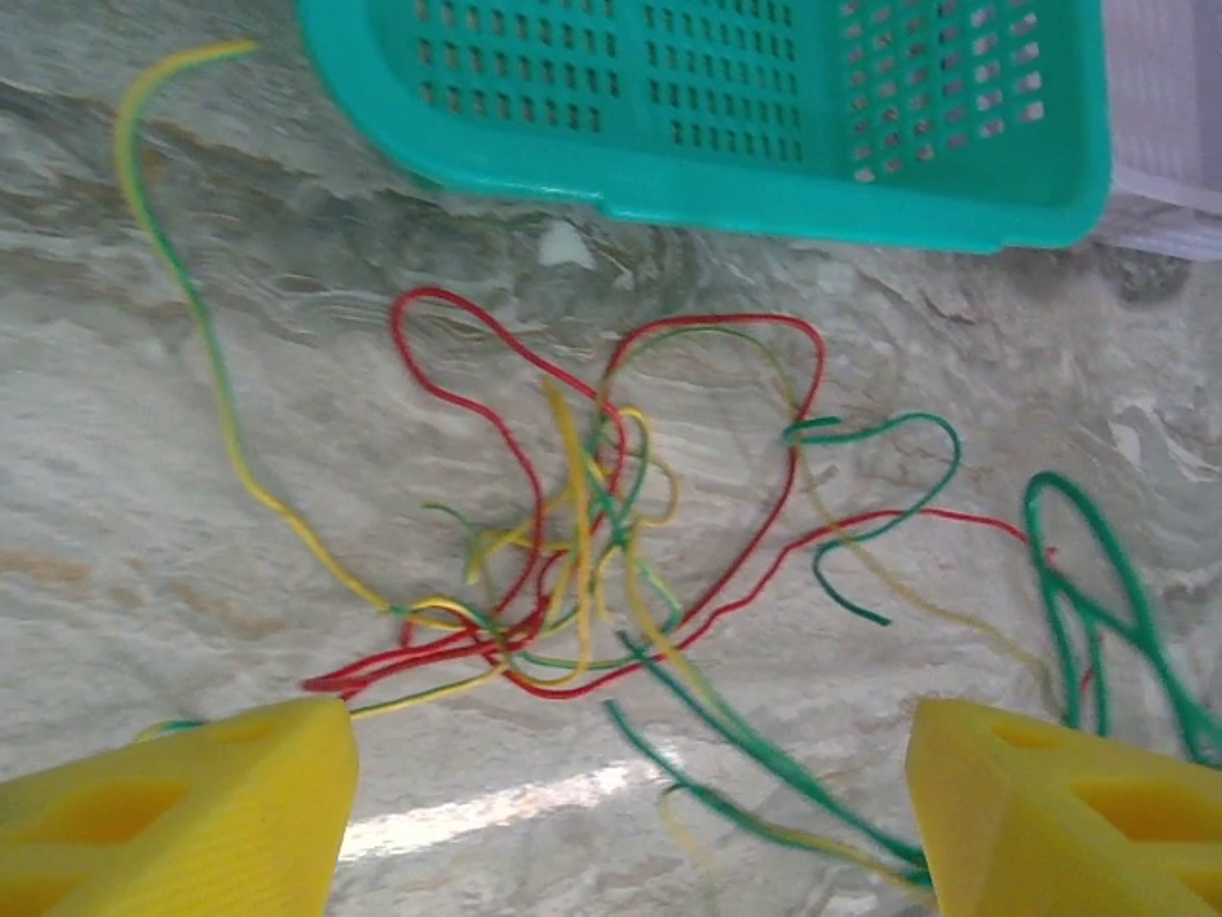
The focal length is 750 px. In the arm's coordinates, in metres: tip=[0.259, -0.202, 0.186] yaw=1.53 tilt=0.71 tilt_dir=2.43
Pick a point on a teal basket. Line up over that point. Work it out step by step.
Teal basket: pixel (888, 123)
Where the gripper would land: (383, 608)
Gap right in the image: about 0.192 m
Gap up in the image: about 0.195 m
Image right, in the arm's axes = (cos(yaw), sin(yaw)) = (cos(1.53), sin(1.53)) = (0.041, 0.999)
Image up, in the arm's axes = (-sin(yaw), cos(yaw)) = (-0.999, 0.041)
Move = gap right * image right + gap up * image up = 0.192 * (0.041, 0.999) + 0.195 * (-0.999, 0.041) = (-0.187, 0.200) m
Goal = tip + move = (0.259, -0.202) + (-0.187, 0.200) = (0.072, -0.002) m
Distance to move = sqrt((-0.187)^2 + 0.200^2) = 0.274 m
Lined up already (within 0.02 m)? 0.274 >= 0.02, so no
